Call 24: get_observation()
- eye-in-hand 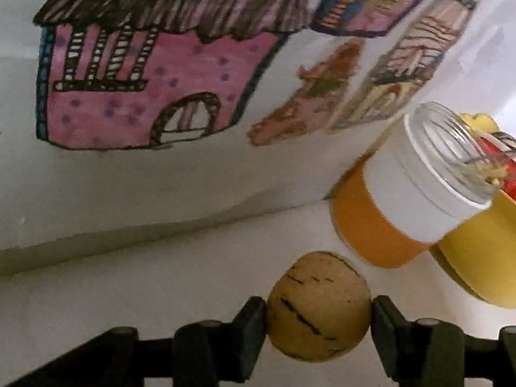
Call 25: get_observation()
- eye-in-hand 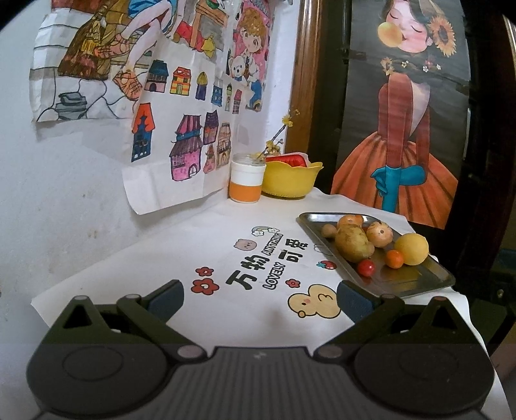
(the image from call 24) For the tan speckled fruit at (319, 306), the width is 44 millimeters.
